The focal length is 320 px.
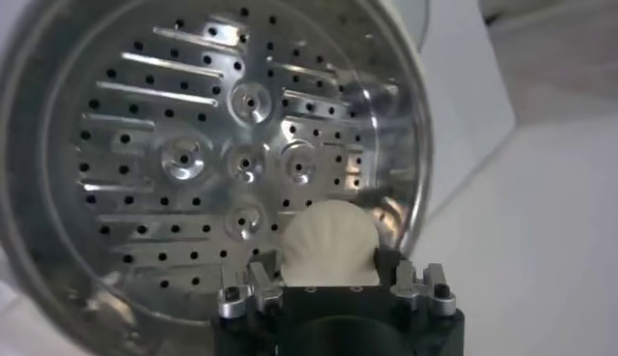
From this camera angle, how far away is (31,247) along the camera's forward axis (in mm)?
186

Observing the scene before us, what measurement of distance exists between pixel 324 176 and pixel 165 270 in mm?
162

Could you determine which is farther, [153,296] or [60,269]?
[153,296]

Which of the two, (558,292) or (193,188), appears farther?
(558,292)

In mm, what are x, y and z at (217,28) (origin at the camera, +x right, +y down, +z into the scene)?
(-75, -124, 252)

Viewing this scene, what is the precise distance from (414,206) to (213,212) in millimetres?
178

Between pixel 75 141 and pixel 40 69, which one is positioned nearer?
pixel 40 69

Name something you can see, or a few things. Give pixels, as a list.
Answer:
- baozi [328,245]

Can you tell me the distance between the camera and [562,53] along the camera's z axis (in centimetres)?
82.1

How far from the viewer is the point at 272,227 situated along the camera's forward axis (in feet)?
0.986

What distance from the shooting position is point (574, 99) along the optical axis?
2.181ft

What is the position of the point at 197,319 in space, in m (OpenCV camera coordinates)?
(-0.101, 0.119, 0.279)

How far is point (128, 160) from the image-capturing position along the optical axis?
238mm

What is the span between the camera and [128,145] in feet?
0.776

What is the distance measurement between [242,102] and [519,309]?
0.410m

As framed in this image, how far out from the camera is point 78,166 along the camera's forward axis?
0.224 m

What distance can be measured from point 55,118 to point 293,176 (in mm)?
180

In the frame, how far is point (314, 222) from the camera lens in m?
0.240
